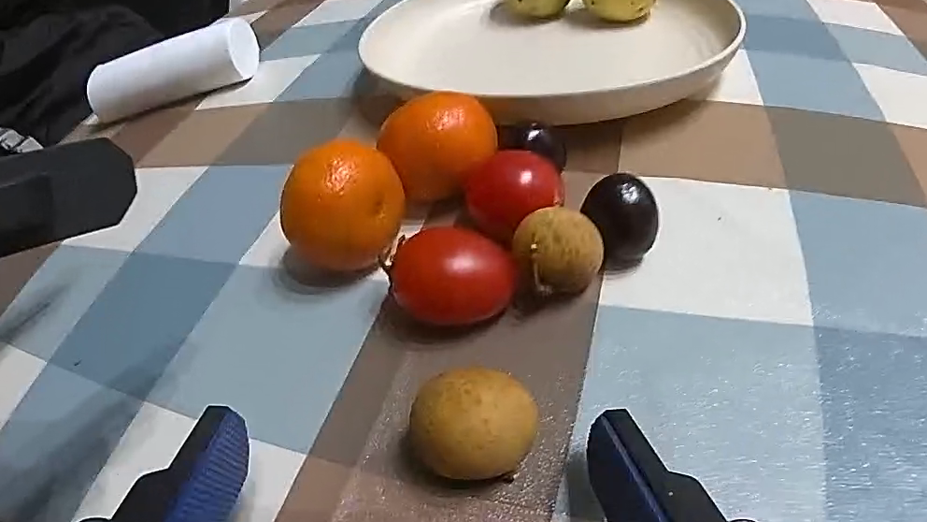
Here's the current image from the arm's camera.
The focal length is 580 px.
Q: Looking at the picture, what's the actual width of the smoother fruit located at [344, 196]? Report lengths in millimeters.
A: 38 millimeters or so.
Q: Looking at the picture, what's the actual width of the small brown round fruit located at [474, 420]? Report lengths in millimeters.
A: 28 millimeters or so.
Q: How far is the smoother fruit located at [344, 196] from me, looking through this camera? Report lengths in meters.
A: Around 0.17 meters.
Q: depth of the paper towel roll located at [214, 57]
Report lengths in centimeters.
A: I'd say 33 centimeters.
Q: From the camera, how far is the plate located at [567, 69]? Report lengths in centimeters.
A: 27 centimeters or so.
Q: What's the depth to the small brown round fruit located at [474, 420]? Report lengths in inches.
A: Approximately 5 inches.
